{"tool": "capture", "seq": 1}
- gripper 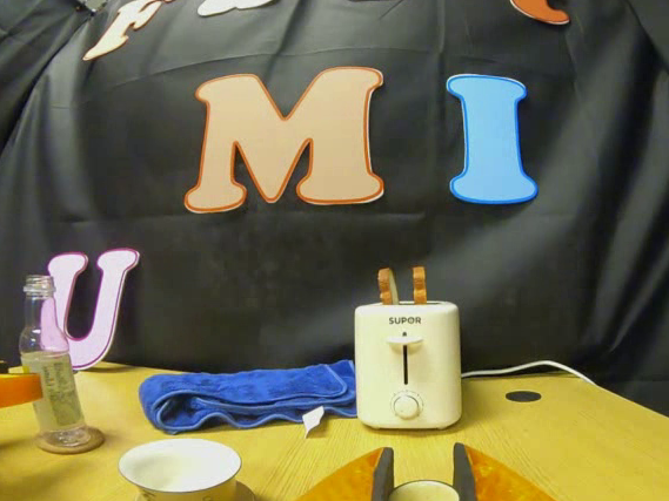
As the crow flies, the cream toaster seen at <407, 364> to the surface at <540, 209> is 18.3 in.
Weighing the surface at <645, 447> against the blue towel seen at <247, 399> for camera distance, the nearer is the surface at <645, 447>.
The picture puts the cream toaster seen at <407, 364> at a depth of 16.7 in.
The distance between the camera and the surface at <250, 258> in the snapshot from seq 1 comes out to 29.0 in.
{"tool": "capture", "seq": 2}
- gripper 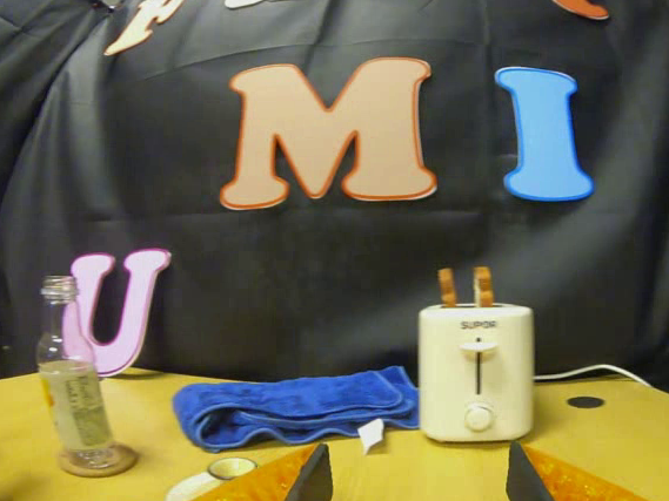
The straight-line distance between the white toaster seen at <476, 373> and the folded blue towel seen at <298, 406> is 9.7 in.
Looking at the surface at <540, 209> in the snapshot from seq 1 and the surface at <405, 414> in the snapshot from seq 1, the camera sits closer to the surface at <405, 414> in the snapshot from seq 1.
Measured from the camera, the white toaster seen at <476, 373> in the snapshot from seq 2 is 14.5 in away.
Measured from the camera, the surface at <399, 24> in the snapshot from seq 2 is 26.3 in away.
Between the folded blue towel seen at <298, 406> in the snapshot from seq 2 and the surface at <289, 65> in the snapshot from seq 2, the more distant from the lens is the surface at <289, 65> in the snapshot from seq 2.
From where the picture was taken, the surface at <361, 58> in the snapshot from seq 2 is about 26.3 in away.
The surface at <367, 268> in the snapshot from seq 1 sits 28.2 in from the camera.
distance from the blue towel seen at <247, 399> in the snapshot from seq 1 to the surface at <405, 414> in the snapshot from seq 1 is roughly 9.2 in
